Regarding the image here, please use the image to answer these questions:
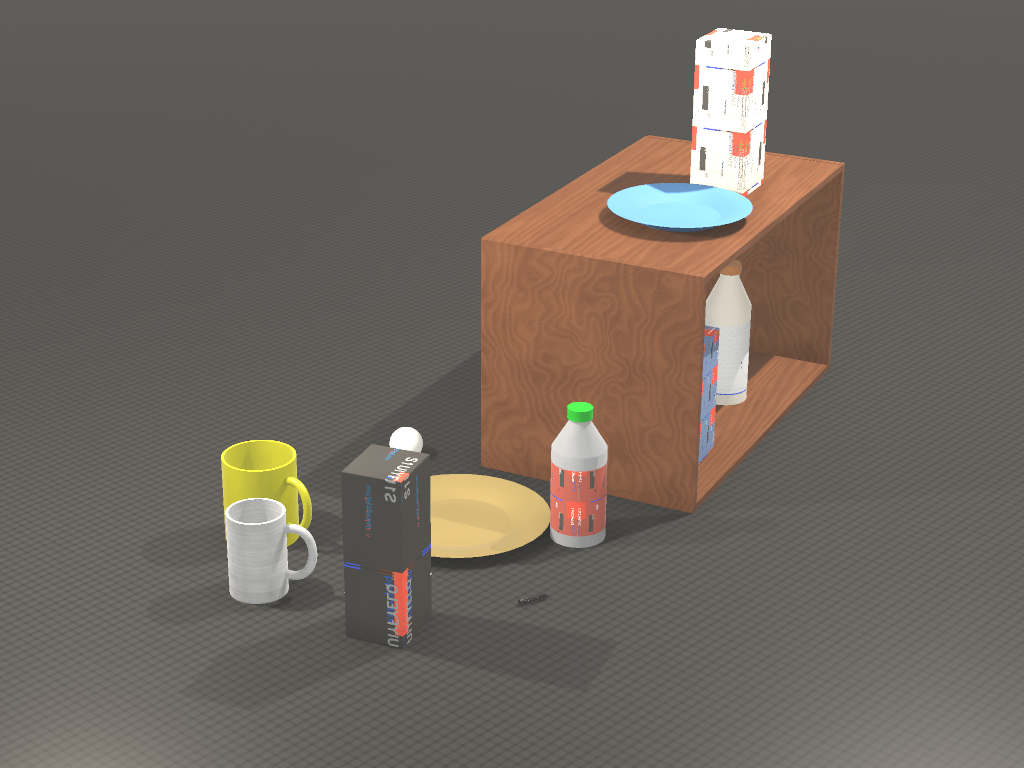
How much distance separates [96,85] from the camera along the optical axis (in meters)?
4.32

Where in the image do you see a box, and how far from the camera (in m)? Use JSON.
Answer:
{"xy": [730, 109], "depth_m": 2.577}

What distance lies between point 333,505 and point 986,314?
1.16 metres

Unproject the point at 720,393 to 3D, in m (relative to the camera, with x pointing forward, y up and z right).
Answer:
(2.738, -0.013, 0.283)

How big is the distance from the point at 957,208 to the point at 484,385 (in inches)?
53.48

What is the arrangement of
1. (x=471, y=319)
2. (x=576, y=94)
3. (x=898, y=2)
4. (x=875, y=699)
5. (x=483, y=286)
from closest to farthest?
(x=875, y=699) → (x=483, y=286) → (x=471, y=319) → (x=576, y=94) → (x=898, y=2)

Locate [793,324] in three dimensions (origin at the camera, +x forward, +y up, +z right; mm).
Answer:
(2878, 85, 401)

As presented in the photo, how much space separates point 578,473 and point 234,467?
0.40m

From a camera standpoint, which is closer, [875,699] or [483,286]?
[875,699]

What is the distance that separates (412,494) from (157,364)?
87.9 centimetres

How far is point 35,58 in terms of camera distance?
178.28 inches

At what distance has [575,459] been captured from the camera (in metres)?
2.33

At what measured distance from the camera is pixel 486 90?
4.30 metres

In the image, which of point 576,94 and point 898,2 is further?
point 898,2

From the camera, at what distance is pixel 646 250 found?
2.43 m

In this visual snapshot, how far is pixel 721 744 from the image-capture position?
1997mm

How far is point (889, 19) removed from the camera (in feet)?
16.20

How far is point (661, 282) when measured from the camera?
2371mm
